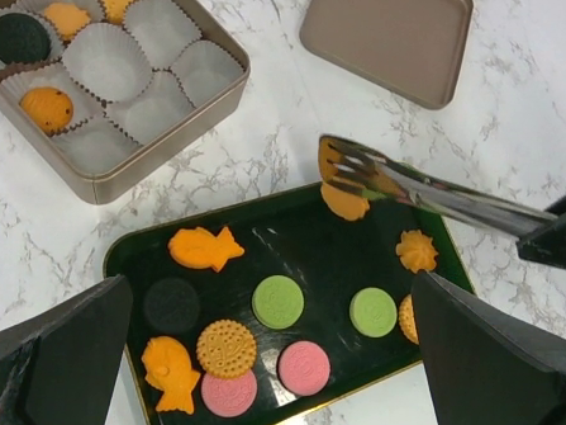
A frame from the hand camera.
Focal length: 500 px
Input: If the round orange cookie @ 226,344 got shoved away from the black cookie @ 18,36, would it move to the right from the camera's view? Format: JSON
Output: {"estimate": "yes"}
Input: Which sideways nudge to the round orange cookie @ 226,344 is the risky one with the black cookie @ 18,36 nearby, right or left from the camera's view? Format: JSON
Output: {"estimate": "left"}
